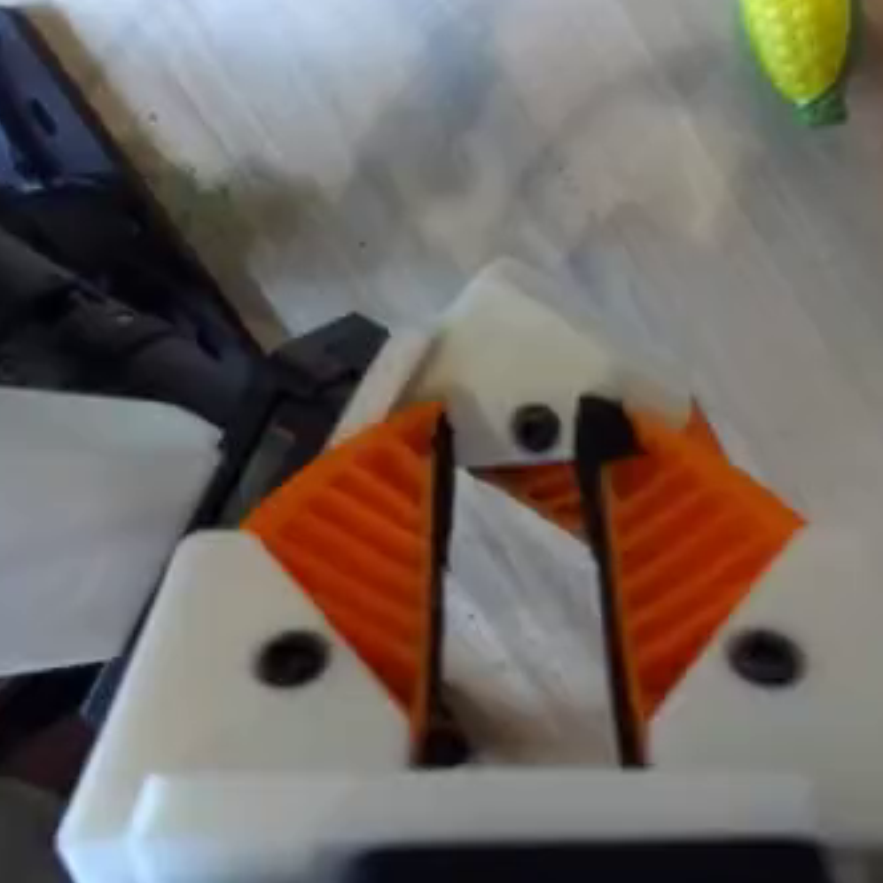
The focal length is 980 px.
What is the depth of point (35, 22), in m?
0.40
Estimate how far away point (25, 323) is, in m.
0.23
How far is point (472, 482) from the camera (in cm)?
40.3
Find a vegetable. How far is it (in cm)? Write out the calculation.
Position in the image: (791, 19)
Endpoints: (748, 39), (852, 39)
Size in the image = 852 - 748 = 104 px
True size ≈ 3.2 cm
Distance = focal length × true size / size in the image = 980 × 3.2 / 104 = 30.2 cm
